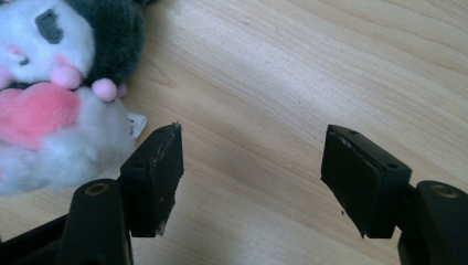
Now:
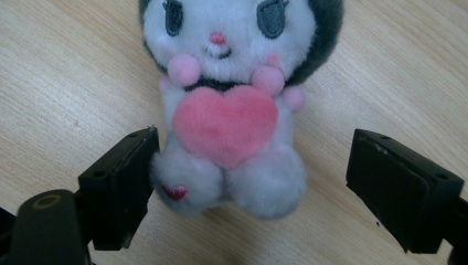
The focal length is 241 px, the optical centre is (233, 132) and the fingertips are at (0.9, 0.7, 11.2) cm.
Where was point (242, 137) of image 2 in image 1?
[32, 121]
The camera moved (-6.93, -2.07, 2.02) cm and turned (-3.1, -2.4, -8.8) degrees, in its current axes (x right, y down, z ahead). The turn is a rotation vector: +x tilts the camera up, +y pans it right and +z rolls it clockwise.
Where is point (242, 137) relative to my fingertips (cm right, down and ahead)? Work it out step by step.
In image 1: (32, 121)
Lens distortion: small
Corrected for the turn = (32, 121) rotated by (3.1, 2.4, 8.8) degrees = (52, 79)
Shift in x = 52 − 242 = -190 px
Pixels from centre = 52 − 233 = -181 px
Depth = (focal length × move right − pixels from centre × move ahead) / shift = (241 × (-6.93) − (-181) × 2.02) / (-190) = (-1670.13 − (-365.62)) / (-190) = -1304.51 / (-190) = 6.9 cm
Right of the camera = (x − centre x) × depth / focal length = (242 − 233) × 6.9 / 241 = 0.3 cm
Down from the camera = (y − centre y) × depth / focal length = (137 − 132) × 6.9 / 241 = 0.1 cm
Offset = (right, down, depth) − fingertips = (0.3, 0.1, 6.9) − (0.9, 0.7, 11.2) = (-0.6, -0.6, -4.3) cm
Is that point where the fingertips would close? no
